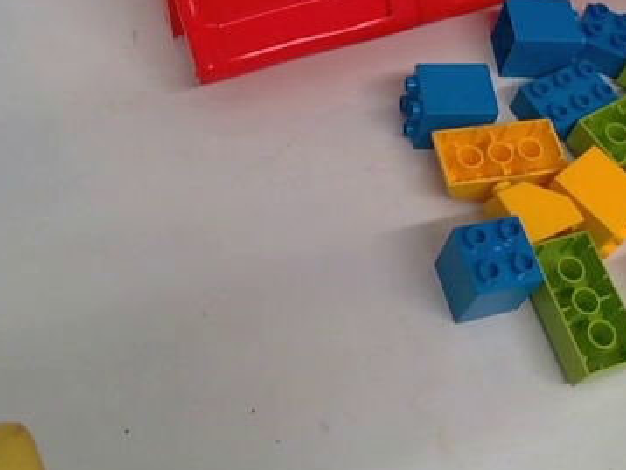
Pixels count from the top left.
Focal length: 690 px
Held up as a printed transparency and seen from its printed side, which side of the small blue plastic brick at [488, 271] would the lime-green plastic brick at [593, 338] be on, right or left?

Right

If I nudge the small blue plastic brick at [488, 271] closer to the lime-green plastic brick at [593, 338], which way does it travel in the photo, right or left?

Right

